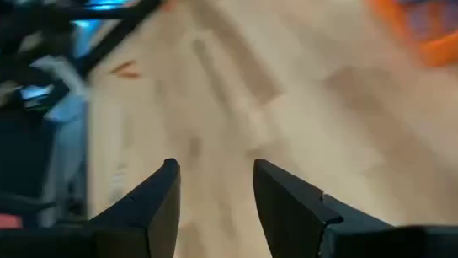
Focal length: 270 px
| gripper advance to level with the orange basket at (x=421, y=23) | 20 cm |
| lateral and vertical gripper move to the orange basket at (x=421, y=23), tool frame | 22 cm to the right, 5 cm up |
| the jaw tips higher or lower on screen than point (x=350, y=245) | higher |
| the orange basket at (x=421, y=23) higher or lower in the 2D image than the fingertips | higher |
